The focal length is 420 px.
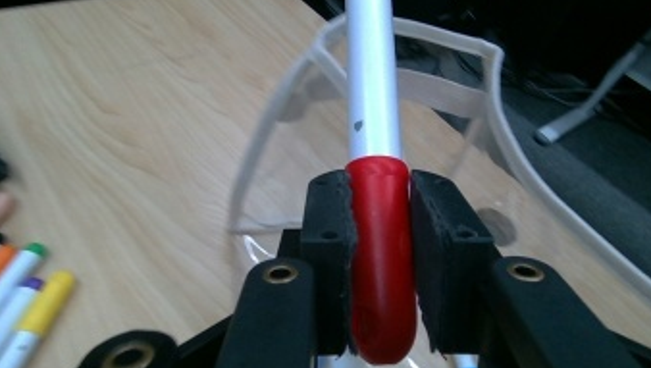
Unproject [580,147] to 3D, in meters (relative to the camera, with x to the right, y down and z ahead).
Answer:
(1.034, -0.148, 1.637)

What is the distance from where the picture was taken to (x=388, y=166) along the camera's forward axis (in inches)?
4.63

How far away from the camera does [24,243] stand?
0.338 m

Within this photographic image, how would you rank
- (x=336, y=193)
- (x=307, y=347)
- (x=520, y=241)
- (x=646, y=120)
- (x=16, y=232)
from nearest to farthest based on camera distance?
(x=307, y=347) → (x=336, y=193) → (x=16, y=232) → (x=520, y=241) → (x=646, y=120)

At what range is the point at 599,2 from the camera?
1567 millimetres

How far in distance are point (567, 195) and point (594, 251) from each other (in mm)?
1468

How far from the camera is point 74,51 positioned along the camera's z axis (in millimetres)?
486

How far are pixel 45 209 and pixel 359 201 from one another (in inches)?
13.65

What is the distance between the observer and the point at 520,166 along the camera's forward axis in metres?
0.206

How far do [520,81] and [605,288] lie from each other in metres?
1.592

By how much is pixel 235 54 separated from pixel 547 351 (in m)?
0.544

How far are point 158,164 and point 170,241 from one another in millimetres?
88

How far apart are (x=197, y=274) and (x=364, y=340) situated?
28.1cm

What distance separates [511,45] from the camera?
5.893 feet

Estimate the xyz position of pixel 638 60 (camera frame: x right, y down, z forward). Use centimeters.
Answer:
(122.7, -48.3, 156.5)

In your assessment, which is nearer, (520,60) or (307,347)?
(307,347)

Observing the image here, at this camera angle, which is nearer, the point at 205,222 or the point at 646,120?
the point at 205,222

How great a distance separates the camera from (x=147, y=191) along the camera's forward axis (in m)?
0.390

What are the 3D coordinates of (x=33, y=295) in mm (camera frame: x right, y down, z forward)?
(-205, 79, 303)

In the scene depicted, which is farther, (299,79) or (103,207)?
(103,207)

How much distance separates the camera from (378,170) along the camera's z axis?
11.6cm

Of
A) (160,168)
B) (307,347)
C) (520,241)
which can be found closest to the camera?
(307,347)

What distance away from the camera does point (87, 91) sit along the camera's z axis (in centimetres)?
45.2
